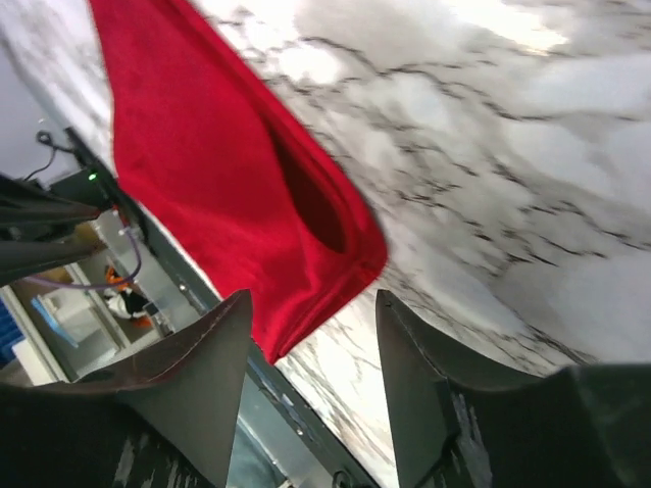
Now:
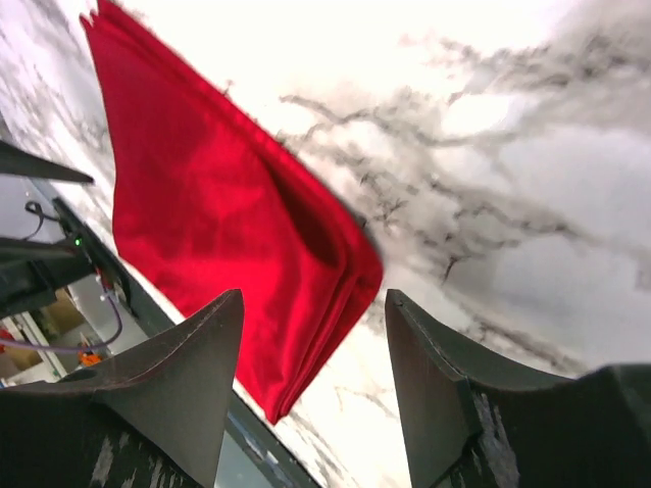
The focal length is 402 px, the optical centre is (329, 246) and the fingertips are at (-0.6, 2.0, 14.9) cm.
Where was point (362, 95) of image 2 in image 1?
[414, 45]
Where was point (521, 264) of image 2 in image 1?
[605, 281]
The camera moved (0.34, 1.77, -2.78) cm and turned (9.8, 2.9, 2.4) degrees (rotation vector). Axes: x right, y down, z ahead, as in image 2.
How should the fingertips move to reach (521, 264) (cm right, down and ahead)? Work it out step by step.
Match in image 1: (605, 281)
Lens distortion: small
Without the rotation = (605, 281) rotated by (-9.8, -2.9, -2.4) degrees = (586, 338)
Disparity in y = 338 − 264 = 74 px
Pixels from centre = 338 − 246 = 92 px
Depth = (focal length × move down − pixels from centre × move ahead) / disparity = (402 × 1.77 − 92 × (-2.78)) / 74 = (711.54 − (-255.76)) / 74 = 967.3 / 74 = 13.1 cm
Right of the camera = (x − centre x) × depth / focal length = (521 − 329) × 13.1 / 402 = 6.3 cm
Down from the camera = (y − centre y) × depth / focal length = (264 − 246) × 13.1 / 402 = 0.6 cm
From the fingertips = (right, down, depth) − fingertips = (6.3, 0.6, 13.1) − (-0.6, 2.0, 14.9) = (6.9, -1.4, -1.8) cm
Between the fingers? no
